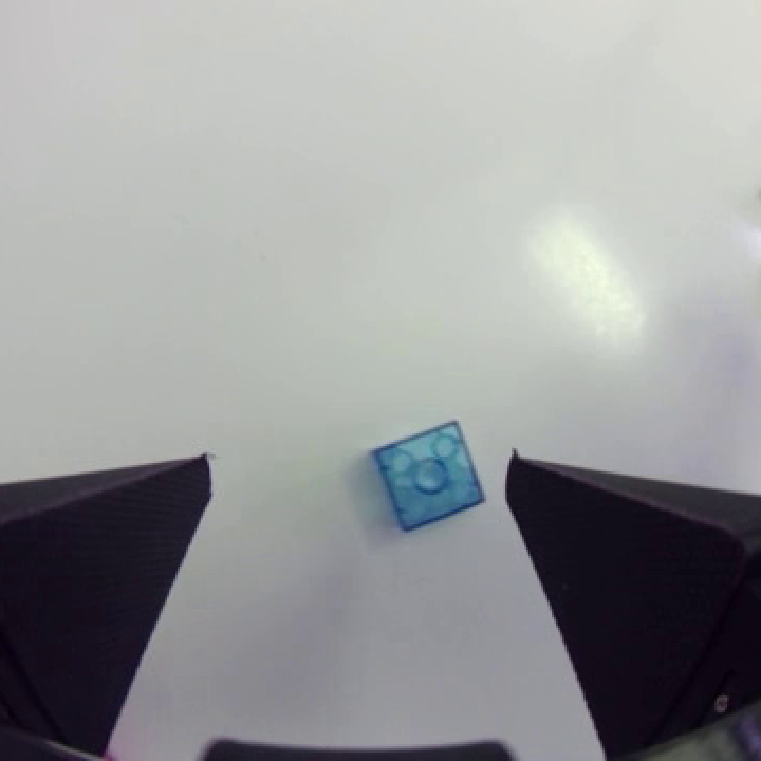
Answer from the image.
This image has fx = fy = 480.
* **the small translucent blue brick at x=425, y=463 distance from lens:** 16 centimetres
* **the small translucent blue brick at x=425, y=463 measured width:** 3 centimetres
